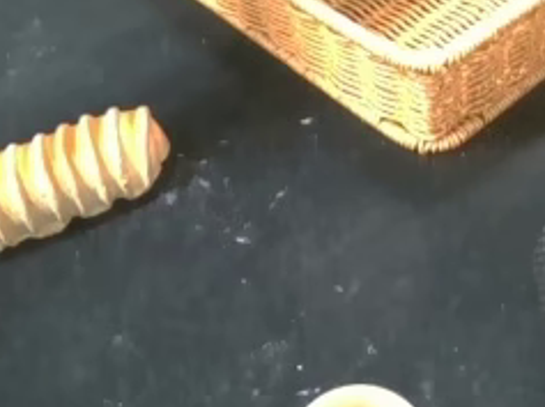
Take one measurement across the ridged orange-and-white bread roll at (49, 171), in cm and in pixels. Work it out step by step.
Actual size ~ 5.3 cm
Edges: (35, 139), (70, 219)
Apparent size = sqrt((70 - 35)**2 + (219 - 139)**2) = 87 px
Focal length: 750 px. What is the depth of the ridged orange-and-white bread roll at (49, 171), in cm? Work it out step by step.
Distance = focal length * actual size / apparent size = 750 * 5.3 / 87 = 45.7 cm
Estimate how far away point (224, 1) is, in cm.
51.2
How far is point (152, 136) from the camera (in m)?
0.448
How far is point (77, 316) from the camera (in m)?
0.420
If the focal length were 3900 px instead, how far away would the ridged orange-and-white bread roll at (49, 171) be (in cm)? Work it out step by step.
Distance = focal length * actual size / apparent size = 3900 * 5.3 / 87 = 237.6 cm
